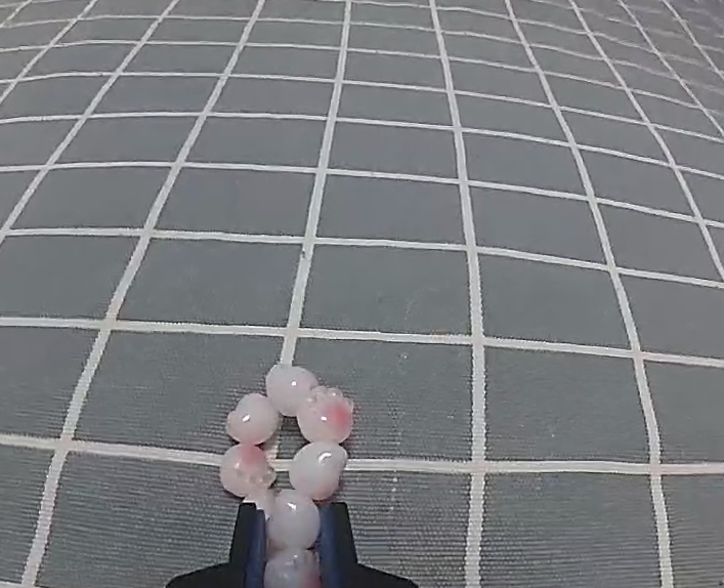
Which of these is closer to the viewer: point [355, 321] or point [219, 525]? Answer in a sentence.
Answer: Between point [219, 525] and point [355, 321], the nearer to the camera turns out to be point [219, 525].
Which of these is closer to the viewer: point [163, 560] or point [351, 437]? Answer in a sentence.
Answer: Between point [351, 437] and point [163, 560], the nearer to the camera turns out to be point [163, 560].
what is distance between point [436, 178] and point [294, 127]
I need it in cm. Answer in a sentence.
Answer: The Euclidean distance from point [436, 178] to point [294, 127] measures 5.8cm.
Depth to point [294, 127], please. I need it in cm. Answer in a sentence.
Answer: Measured from the camera, point [294, 127] is 23.4cm away.
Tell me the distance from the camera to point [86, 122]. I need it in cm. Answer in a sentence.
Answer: The camera's distance to point [86, 122] comes out to 22.8cm.
